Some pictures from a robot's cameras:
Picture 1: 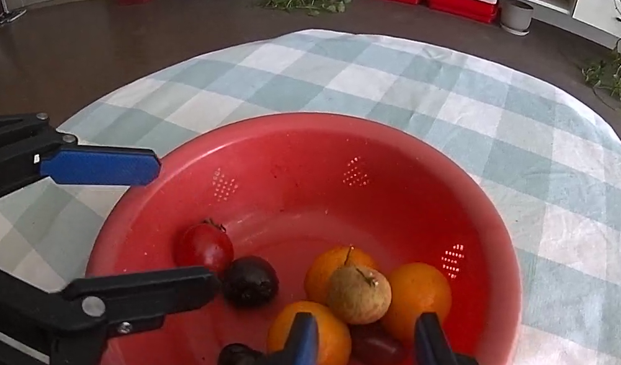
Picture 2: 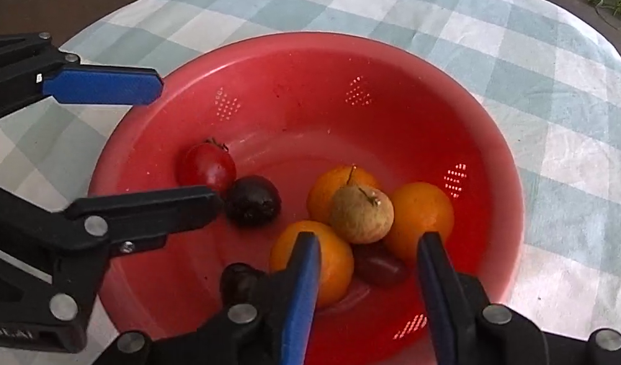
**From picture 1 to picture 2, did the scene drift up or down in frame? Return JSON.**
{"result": "up"}

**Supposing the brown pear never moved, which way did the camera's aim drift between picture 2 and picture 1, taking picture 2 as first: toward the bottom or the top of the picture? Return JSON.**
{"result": "the top"}

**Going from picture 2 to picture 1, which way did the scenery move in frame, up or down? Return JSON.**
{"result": "down"}

